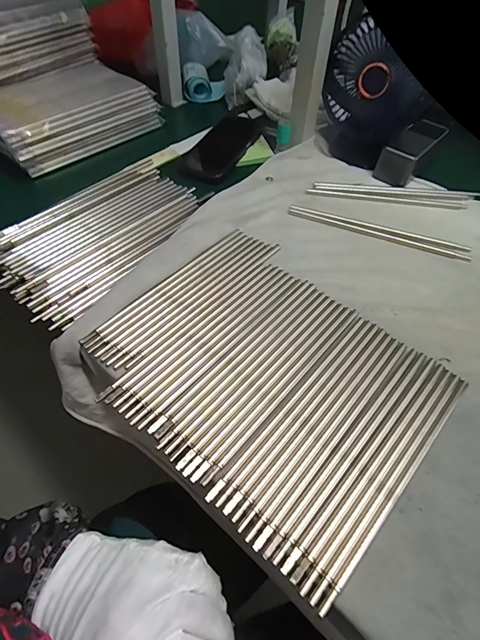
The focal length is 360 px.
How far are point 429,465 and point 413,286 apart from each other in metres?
0.210

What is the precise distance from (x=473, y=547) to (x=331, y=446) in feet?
0.393

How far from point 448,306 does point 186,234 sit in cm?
31.5

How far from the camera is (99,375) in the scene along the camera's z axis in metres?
0.381

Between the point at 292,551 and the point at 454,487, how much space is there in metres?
0.143

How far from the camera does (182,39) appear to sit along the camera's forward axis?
70.5 centimetres

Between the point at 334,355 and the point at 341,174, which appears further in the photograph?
the point at 341,174

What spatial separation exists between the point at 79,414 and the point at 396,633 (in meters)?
0.353

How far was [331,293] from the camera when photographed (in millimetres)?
415

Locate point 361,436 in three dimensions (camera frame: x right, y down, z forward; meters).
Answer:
(0.104, 0.100, 0.313)

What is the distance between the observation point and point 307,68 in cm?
48.8

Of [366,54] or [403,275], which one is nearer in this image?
[403,275]

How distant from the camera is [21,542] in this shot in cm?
23.0

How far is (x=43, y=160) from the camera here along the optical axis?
1.782 feet

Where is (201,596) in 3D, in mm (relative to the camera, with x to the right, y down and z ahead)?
(-23, 163, 216)

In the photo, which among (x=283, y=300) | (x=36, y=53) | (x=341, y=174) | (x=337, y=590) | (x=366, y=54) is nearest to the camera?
(x=337, y=590)

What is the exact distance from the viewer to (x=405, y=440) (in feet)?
1.026

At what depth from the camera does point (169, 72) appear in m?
0.664

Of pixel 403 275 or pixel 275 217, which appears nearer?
pixel 403 275

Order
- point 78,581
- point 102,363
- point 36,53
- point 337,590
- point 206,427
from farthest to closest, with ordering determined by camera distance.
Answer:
point 36,53 > point 102,363 > point 206,427 > point 337,590 > point 78,581

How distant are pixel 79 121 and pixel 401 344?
55.4 cm

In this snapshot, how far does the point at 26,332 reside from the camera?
1.856 metres

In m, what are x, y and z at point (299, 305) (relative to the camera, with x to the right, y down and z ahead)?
(0.065, -0.016, 0.400)
